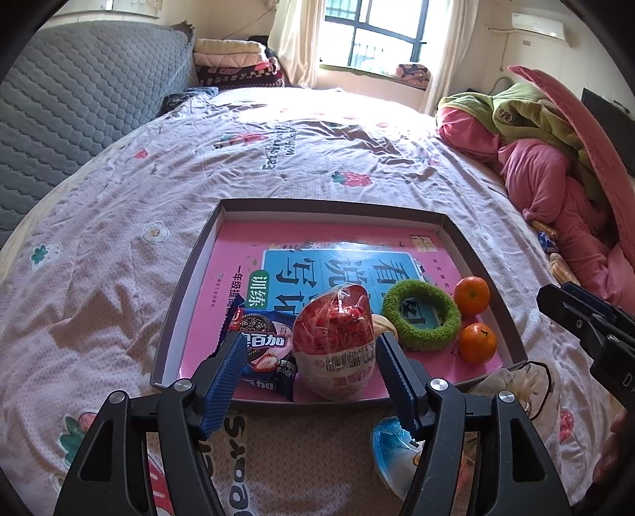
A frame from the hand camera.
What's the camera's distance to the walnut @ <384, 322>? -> 17.2 cm
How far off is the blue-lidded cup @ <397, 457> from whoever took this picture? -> 9.9 cm
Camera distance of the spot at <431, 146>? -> 59.1 cm
